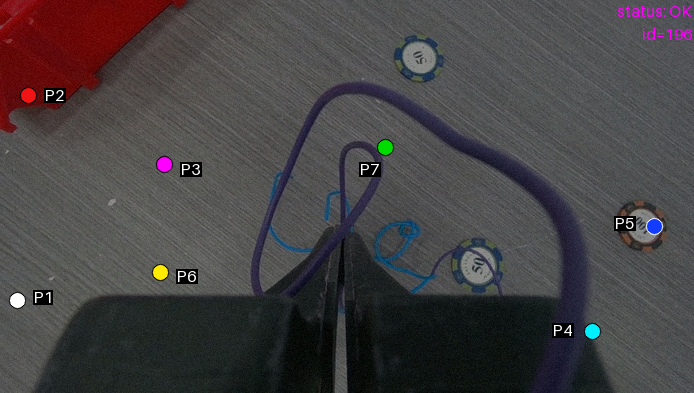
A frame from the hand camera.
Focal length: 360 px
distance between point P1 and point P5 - 46.7 cm
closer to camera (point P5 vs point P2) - point P2
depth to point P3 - 25.4 cm
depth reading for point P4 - 26.4 cm
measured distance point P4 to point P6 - 31.8 cm
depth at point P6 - 24.3 cm
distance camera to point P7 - 27.1 cm
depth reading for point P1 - 23.2 cm
